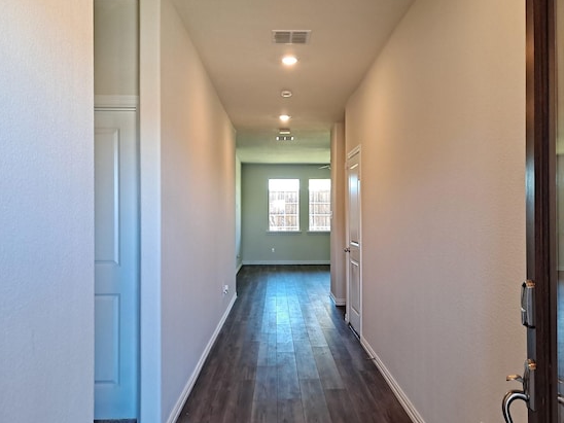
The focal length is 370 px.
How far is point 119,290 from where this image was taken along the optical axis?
7.93ft

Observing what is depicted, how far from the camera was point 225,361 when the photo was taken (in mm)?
3465

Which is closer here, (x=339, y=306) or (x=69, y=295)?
(x=69, y=295)

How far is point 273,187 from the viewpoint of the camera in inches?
398

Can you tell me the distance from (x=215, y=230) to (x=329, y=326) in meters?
1.82

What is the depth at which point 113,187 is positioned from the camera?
2414mm

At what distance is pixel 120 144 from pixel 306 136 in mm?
4480

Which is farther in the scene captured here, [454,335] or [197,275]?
[197,275]

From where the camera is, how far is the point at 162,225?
2185 mm

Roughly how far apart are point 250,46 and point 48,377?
2694mm

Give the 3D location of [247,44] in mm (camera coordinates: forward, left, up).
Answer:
(2978, 273, 1329)

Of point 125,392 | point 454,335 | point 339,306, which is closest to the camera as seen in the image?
point 454,335

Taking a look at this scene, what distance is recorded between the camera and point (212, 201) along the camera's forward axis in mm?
4030

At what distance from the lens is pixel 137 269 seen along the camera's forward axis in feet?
7.89

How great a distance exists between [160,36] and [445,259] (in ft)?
6.58

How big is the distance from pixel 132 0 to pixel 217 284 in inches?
116

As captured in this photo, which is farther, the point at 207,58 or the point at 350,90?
the point at 350,90

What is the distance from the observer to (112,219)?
2412mm

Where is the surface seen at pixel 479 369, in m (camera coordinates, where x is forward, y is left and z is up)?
(1.59, -0.85, -0.69)

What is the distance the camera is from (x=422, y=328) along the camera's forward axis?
87.9 inches

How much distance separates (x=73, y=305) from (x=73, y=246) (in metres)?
0.18

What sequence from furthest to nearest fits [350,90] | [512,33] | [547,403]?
1. [350,90]
2. [512,33]
3. [547,403]

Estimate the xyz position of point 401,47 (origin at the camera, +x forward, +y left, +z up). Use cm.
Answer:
(260, -85, 115)
